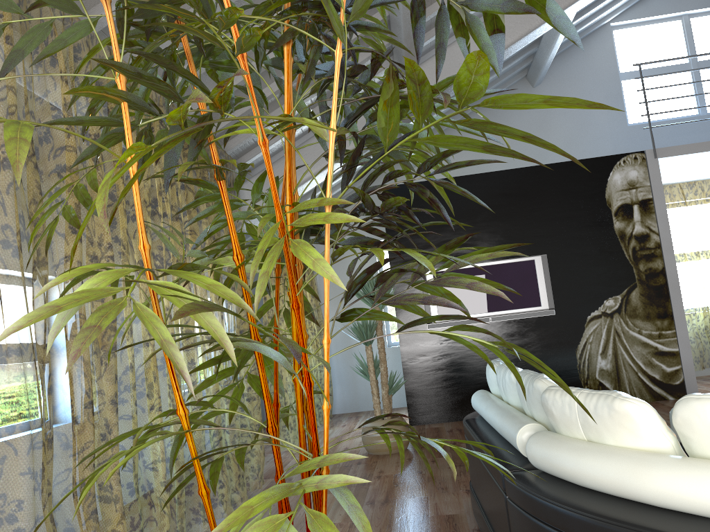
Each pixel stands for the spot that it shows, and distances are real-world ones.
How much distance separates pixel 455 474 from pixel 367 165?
1.83 ft

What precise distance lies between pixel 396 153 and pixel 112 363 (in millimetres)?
9058

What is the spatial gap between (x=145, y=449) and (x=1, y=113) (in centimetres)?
388

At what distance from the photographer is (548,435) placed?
6.27 feet

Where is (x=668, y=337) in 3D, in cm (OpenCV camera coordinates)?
(322, 73, 632)

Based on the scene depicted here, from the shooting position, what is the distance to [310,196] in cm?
762

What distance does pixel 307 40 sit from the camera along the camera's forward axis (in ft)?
4.68

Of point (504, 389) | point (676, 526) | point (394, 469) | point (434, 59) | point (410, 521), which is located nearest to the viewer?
point (676, 526)

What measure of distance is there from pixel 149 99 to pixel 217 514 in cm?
602

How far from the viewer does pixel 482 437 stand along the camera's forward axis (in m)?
2.70

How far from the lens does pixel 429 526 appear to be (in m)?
3.17

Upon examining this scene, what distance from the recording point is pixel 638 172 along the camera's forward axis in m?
6.52

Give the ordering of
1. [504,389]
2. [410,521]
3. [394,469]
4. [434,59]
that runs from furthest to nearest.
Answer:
[434,59] → [394,469] → [410,521] → [504,389]

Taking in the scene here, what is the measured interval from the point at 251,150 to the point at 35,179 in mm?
6879

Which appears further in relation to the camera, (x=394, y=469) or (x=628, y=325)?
(x=628, y=325)

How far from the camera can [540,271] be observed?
6.47 meters

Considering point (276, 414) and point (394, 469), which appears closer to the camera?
point (276, 414)

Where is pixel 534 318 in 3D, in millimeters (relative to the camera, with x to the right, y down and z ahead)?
(1889, 559, 6480)

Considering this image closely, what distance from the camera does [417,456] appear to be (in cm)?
491

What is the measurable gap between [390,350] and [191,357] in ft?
14.5

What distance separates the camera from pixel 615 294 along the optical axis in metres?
6.42

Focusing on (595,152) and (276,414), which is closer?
(276,414)

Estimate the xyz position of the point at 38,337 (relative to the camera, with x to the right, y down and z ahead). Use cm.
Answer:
(-653, 148, 1269)
